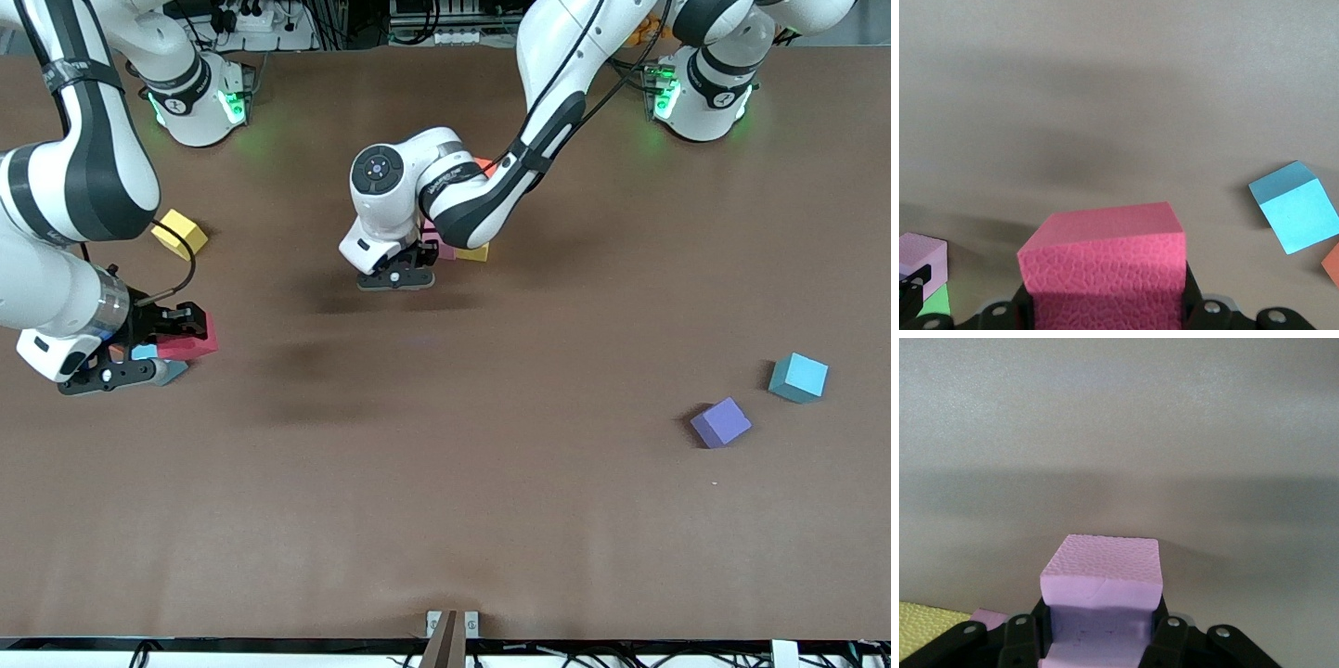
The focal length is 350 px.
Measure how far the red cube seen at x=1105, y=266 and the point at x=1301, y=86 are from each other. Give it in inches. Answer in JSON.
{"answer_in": 12.1}
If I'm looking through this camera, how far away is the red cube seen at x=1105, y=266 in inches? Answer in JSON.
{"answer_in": 4.9}
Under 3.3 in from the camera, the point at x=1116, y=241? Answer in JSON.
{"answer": false}
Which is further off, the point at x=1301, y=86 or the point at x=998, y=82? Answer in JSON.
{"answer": "point at x=998, y=82"}
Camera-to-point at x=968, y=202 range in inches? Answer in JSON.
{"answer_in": 17.9}
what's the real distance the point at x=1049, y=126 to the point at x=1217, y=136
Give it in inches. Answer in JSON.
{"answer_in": 7.5}
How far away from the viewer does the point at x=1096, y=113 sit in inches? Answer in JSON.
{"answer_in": 15.2}
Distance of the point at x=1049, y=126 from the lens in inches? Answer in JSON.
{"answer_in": 15.8}
